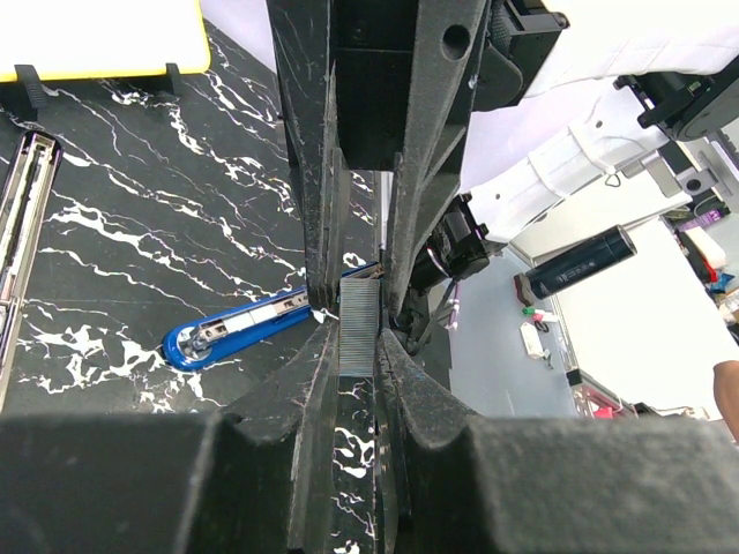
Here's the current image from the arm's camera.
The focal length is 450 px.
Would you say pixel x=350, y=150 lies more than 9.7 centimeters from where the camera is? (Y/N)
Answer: Y
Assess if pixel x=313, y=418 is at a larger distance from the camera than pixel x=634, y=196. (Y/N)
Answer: N
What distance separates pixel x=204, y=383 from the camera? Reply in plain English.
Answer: Around 35.4 centimeters.
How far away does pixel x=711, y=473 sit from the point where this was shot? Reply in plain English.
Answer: That's 3.1 centimeters.
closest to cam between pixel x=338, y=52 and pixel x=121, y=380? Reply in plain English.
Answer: The nearer one is pixel x=338, y=52.
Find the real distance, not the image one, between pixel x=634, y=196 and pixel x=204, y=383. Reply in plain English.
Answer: Just about 249.7 centimeters.
